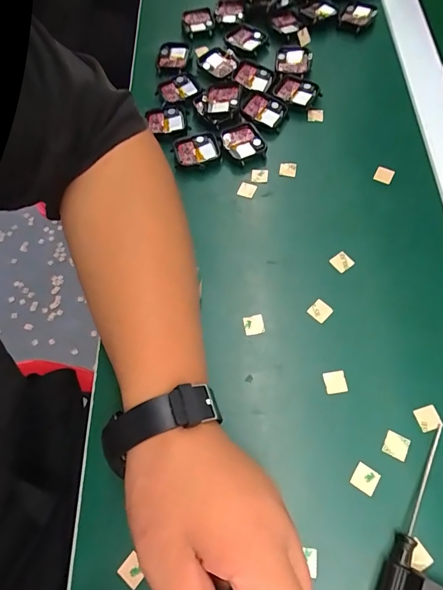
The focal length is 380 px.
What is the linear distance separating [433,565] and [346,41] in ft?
1.659

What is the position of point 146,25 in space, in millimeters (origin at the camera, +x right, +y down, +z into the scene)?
(-91, -328, 461)

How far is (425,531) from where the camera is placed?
24.0 cm

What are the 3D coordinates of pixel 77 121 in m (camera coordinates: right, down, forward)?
(-0.095, -0.114, 0.250)

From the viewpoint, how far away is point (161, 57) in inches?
16.99

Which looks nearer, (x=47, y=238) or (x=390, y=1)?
(x=390, y=1)

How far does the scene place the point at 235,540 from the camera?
0.587ft

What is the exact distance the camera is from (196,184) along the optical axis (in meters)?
0.363

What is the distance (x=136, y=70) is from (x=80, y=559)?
0.468 meters

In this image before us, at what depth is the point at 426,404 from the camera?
0.273 m

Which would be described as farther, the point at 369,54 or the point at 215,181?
the point at 369,54

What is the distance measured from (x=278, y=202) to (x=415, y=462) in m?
0.241

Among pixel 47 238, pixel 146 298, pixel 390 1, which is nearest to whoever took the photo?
pixel 146 298

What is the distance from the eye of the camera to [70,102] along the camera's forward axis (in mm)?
246

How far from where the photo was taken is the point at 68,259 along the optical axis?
118.4 centimetres

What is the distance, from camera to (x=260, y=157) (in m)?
0.366

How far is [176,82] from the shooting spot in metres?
0.412

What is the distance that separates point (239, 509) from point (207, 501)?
16 millimetres

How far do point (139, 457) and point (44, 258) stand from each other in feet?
3.667

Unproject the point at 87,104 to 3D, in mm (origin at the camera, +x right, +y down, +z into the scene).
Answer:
(-91, -129, 257)

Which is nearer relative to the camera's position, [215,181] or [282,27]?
[215,181]

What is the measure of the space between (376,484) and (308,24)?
48.4cm

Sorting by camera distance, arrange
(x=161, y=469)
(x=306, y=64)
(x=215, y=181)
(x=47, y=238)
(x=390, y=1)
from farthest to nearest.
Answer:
(x=47, y=238), (x=390, y=1), (x=306, y=64), (x=215, y=181), (x=161, y=469)
